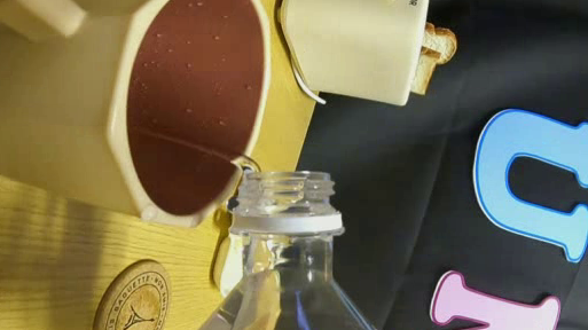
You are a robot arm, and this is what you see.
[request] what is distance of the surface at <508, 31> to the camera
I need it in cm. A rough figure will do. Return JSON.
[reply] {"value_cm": 74}
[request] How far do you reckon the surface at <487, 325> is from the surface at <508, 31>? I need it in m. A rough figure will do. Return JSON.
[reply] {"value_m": 0.76}
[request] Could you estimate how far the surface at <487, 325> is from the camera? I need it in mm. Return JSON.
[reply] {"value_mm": 596}
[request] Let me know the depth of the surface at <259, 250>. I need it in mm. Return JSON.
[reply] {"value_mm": 101}
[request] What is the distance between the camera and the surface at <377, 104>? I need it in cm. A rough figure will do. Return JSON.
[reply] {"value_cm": 74}
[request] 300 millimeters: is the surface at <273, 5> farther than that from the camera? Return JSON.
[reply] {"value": true}
